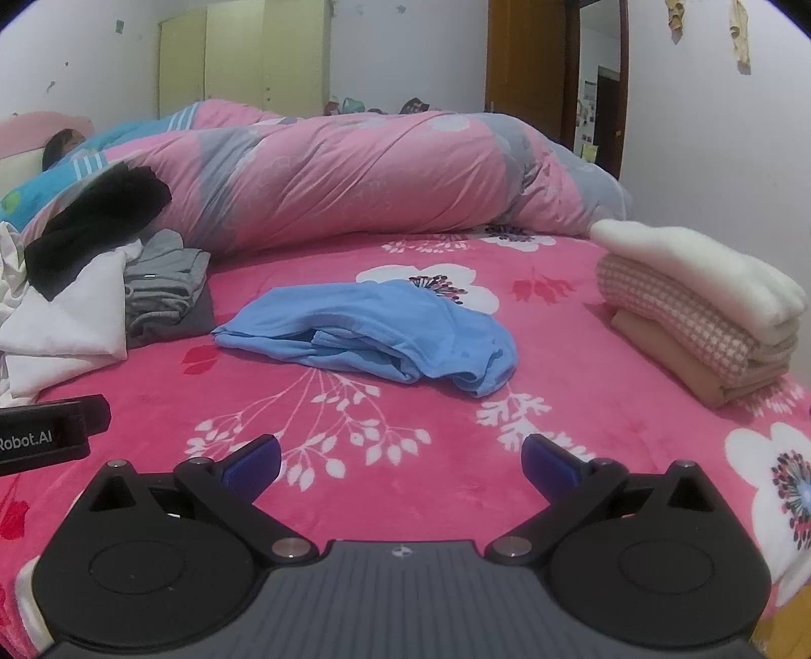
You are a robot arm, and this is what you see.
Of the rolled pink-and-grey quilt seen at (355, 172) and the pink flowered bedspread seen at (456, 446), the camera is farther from the rolled pink-and-grey quilt.
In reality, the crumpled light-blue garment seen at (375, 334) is 0.10 m wide.
